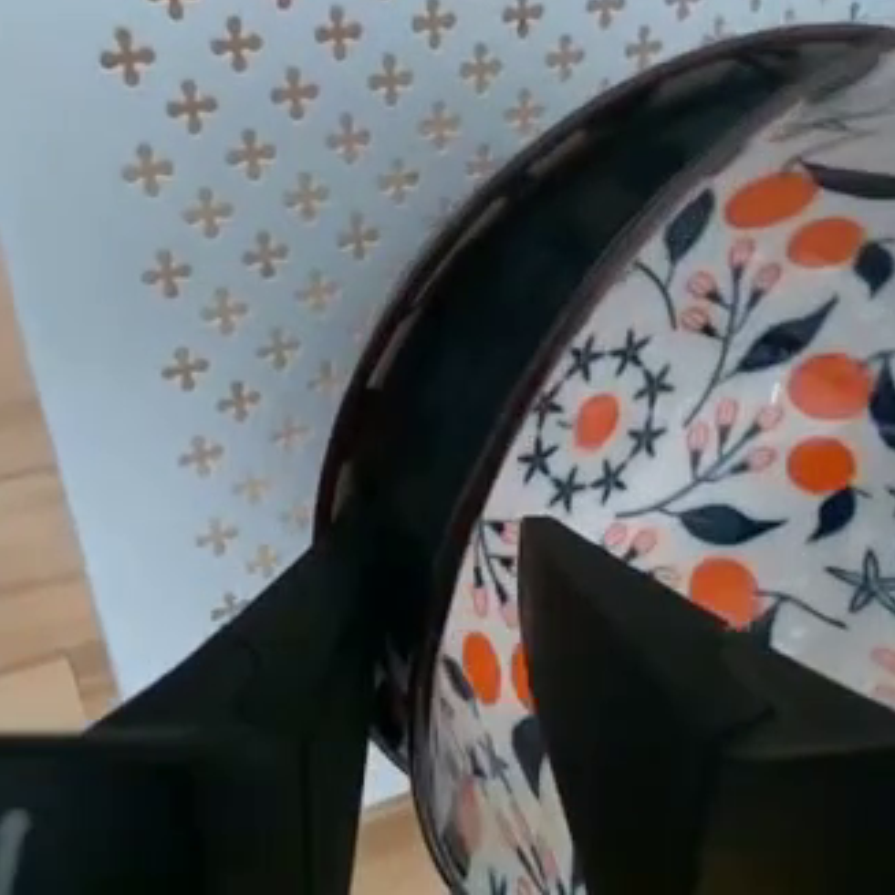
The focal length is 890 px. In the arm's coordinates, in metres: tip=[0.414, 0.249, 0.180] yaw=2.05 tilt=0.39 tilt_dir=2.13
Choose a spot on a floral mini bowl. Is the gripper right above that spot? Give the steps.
Floral mini bowl: pixel (822, 428)
Where the gripper would land: (313, 430)
Gap right in the picture ≈ 0.090 m
Gap up in the picture ≈ -0.002 m
Picture right, in the arm's axes = (cos(yaw), sin(yaw)) = (cos(2.05), sin(2.05)) = (-0.461, 0.887)
Picture up, in the arm's axes = (-sin(yaw), cos(yaw)) = (-0.887, -0.461)
Move = gap right × picture right + gap up × picture up = 0.090 × (-0.461, 0.887) + (-0.002) × (-0.887, -0.461) = (-0.040, 0.081) m
New position = tip + move = (0.414, 0.249) + (-0.040, 0.081) = (0.374, 0.330) m
Length of the move = √((-0.040)² + 0.081²) = 0.090 m
Lined up (within 0.02 m)? 0.090 ≥ 0.02, so no
